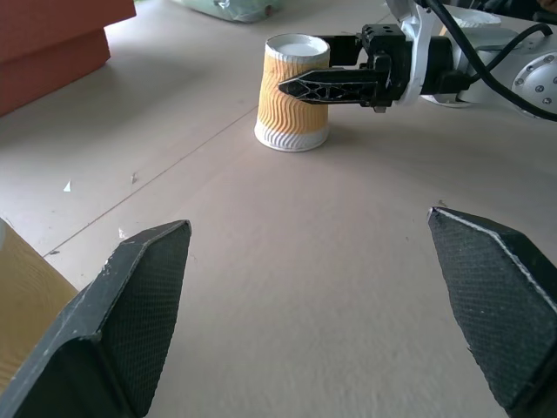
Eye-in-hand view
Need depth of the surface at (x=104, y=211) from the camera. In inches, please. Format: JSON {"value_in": 10.4}
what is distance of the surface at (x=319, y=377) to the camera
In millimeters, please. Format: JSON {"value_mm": 180}
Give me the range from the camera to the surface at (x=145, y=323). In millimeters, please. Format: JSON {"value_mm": 70}
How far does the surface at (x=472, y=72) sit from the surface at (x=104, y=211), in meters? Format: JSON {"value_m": 0.307}
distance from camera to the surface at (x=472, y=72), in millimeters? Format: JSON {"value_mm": 265}
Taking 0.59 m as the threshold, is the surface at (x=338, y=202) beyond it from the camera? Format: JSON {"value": false}
